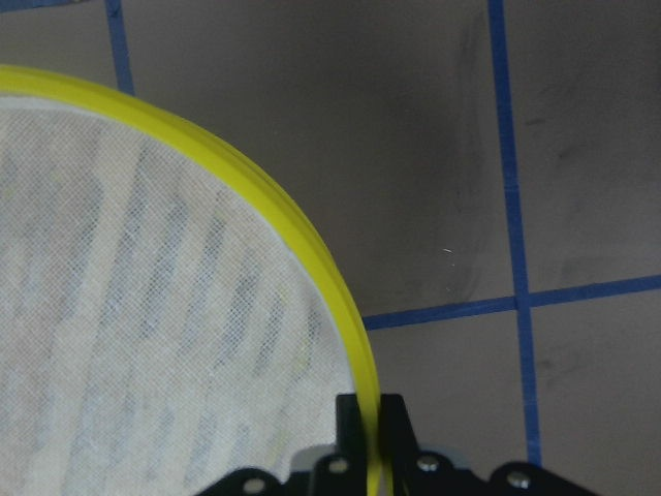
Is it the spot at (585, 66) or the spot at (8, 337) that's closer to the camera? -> spot at (8, 337)
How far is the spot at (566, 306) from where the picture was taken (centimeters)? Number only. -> 32.7
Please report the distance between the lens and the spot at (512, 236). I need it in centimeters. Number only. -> 32.1
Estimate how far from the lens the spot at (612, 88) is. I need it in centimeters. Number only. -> 31.2
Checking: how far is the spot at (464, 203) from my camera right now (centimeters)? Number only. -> 31.8
